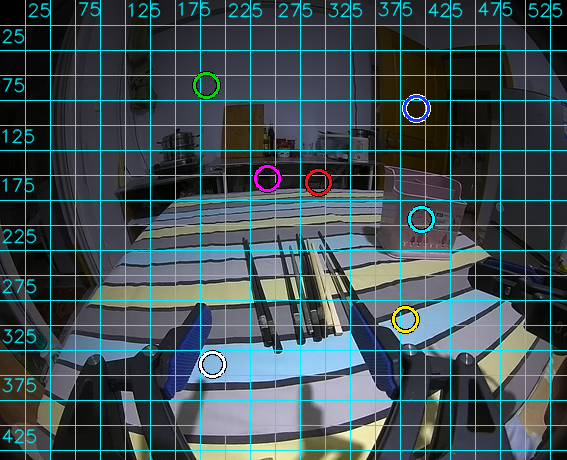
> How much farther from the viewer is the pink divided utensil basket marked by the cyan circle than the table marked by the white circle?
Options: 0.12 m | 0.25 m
0.12 m
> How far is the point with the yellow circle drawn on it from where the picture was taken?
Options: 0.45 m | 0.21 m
0.21 m
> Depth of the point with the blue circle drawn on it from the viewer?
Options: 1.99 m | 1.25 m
1.25 m
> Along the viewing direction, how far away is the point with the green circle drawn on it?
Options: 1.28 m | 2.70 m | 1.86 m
1.28 m
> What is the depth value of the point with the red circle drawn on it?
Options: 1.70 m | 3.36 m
1.70 m
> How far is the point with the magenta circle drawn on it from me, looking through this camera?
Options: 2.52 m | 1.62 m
1.62 m
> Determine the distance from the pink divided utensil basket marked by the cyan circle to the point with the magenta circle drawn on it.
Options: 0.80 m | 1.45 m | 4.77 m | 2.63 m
1.45 m
